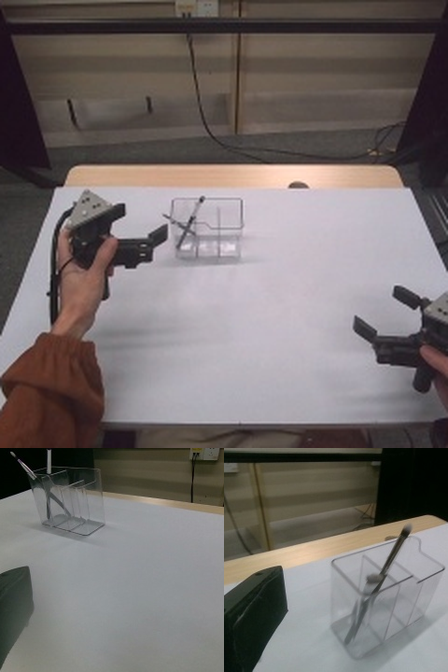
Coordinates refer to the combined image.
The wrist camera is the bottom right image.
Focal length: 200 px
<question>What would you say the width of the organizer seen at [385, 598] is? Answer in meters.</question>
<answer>0.146 m</answer>
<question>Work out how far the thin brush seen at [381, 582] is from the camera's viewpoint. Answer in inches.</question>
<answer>7.8 in</answer>
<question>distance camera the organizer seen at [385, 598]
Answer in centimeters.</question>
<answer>18.7 cm</answer>
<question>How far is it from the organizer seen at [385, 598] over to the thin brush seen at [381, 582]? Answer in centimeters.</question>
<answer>1.7 cm</answer>
